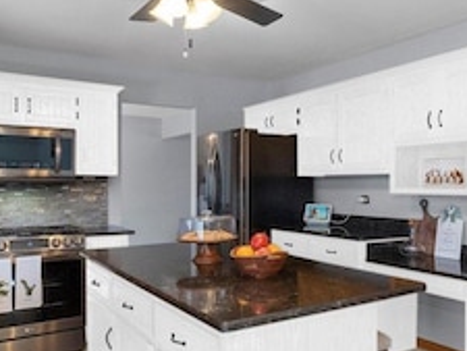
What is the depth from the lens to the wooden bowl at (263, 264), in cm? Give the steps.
Edge pixels: (232, 260), (287, 262)
Real size parallel to the image plane ≈ 22.5 cm
Size in pixels = √((287 - 232)² + (262 - 260)²) = 55 px
Focal length ≈ 500 px
Depth = focal length · real size / size in pixels = 500 · 22.5 / 55 = 204.5 cm
